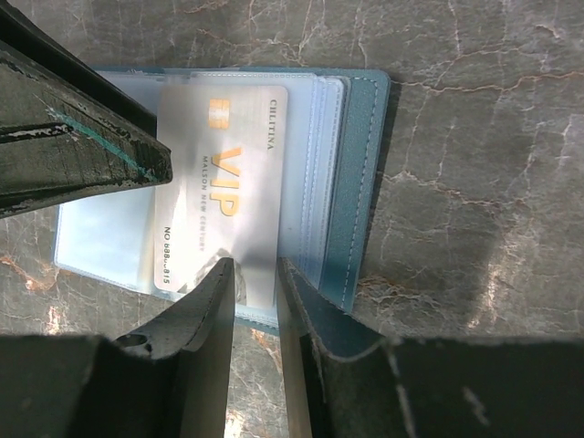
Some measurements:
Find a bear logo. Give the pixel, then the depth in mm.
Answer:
I can't tell, because I don't see any bear logo.
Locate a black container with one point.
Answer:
No black container in view, so I can't say.
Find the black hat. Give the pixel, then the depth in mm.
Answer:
The camera can't see the black hat from here.
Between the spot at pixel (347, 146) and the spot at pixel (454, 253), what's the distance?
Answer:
51 millimeters.
